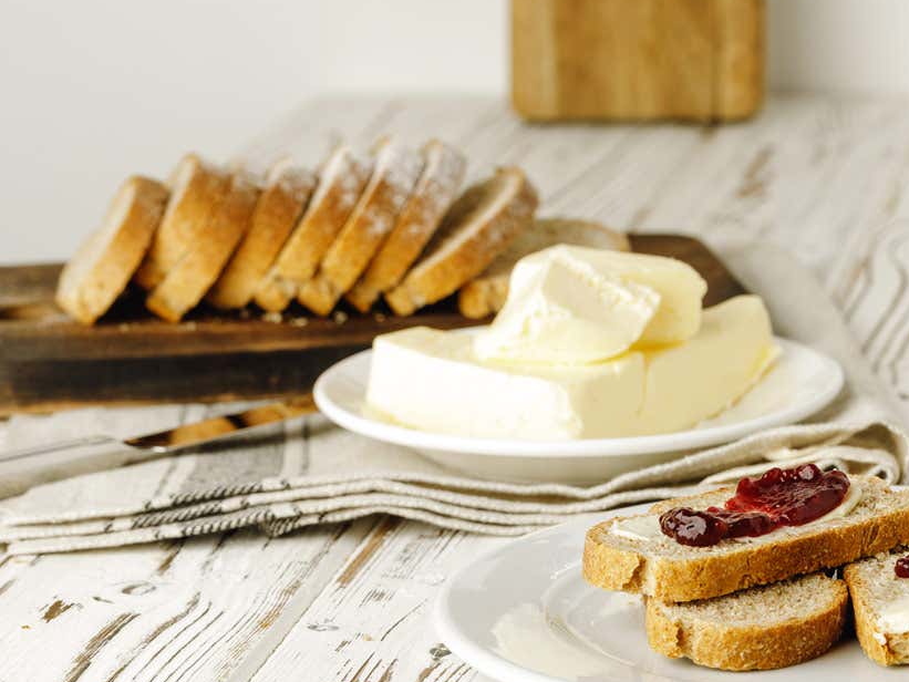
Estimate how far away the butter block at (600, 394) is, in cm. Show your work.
Edges: (364, 397), (777, 355)
Physical size ≈ 13.2 cm
Apparent size = √((777 - 364)² + (397 - 355)²) = 415 px
Focal length ≈ 2730 px
Depth = focal length × physical size / apparent size = 2730 × 13.2 / 415 = 86.8 cm
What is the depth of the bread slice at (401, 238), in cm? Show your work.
Edges: (450, 146), (363, 311)
Physical size ≈ 7.2 cm
Apparent size = √((450 - 363)² + (311 - 146)²) = 187 px
Depth = focal length × physical size / apparent size = 2730 × 7.2 / 187 = 105.1 cm
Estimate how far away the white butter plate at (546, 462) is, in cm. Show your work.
Edges: (312, 399), (846, 382)
Physical size ≈ 16.8 cm
Apparent size = √((846 - 312)² + (399 - 382)²) = 534 px
Depth = focal length × physical size / apparent size = 2730 × 16.8 / 534 = 85.9 cm
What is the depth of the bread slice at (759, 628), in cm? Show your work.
Edges: (649, 644), (847, 613)
Physical size ≈ 5.1 cm
Apparent size = √((847 - 649)² + (644 - 613)²) = 200 px
Depth = focal length × physical size / apparent size = 2730 × 5.1 / 200 = 69.6 cm
